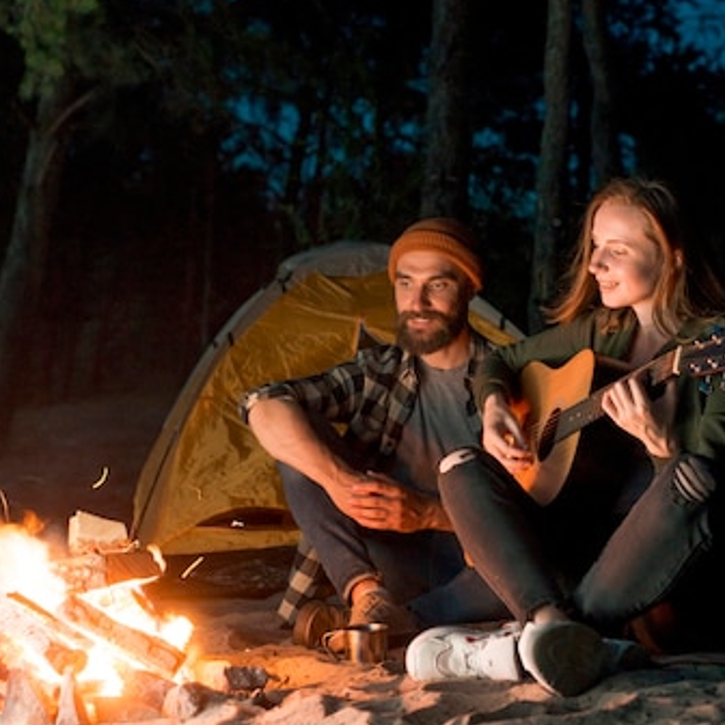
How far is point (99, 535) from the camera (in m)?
3.752
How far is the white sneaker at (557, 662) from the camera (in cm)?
318.6
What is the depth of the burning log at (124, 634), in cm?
352.9
